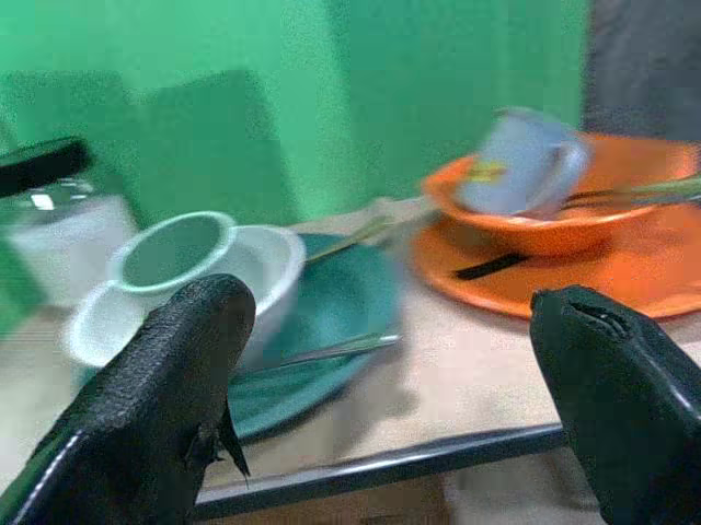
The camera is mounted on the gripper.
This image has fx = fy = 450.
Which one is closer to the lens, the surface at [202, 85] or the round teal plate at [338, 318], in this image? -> the round teal plate at [338, 318]
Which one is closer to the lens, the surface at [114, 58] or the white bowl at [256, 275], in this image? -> the white bowl at [256, 275]
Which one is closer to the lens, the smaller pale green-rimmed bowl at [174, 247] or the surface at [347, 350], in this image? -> the surface at [347, 350]
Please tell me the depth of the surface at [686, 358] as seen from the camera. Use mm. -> about 67 mm
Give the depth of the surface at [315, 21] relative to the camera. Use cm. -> about 41.4 cm
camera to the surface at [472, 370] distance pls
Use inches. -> about 10.4 in
